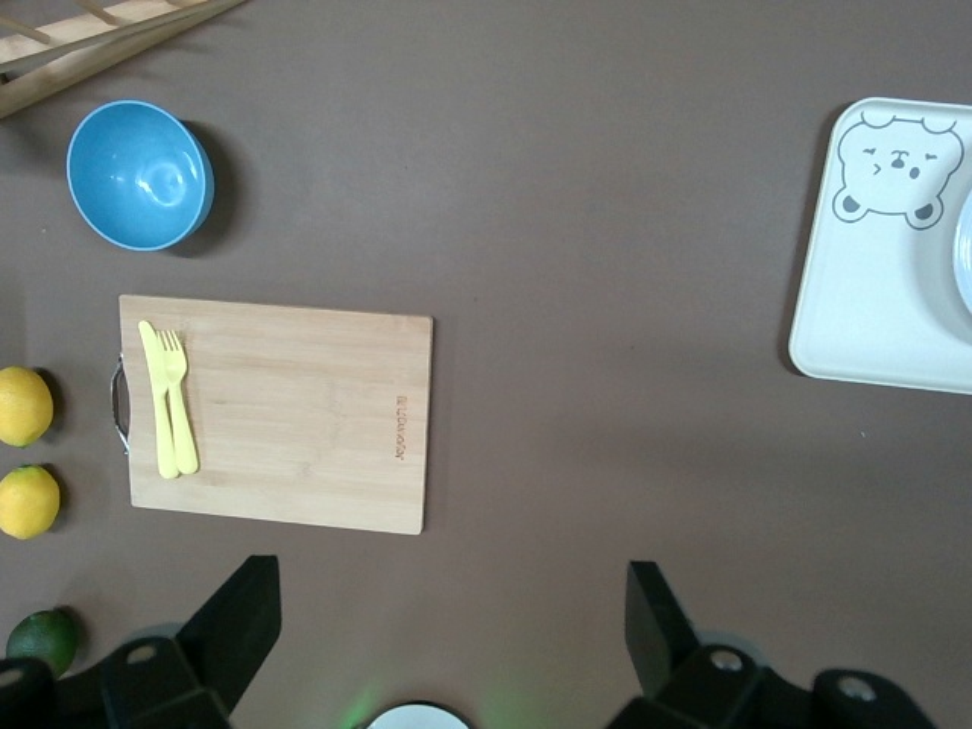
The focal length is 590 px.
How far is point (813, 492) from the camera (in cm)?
62.0
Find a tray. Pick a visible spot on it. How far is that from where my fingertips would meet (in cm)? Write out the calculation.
Where the fingertips would meet: at (453, 593), depth ≈ 16.4 cm
Tray: at (883, 318), depth ≈ 58.0 cm
Ahead = object depth - fingertip depth = 58.0 - 16.4 = 41.6 cm
Right of the fingertips ≈ 40.0 cm
Down from the fingertips ≈ -11.5 cm
Total distance = √(ahead² + right² + down²) = √(41.6² + 40.0² + (-11.5)²) = 58.8 cm
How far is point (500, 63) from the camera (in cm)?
55.6
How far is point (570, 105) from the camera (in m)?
0.560
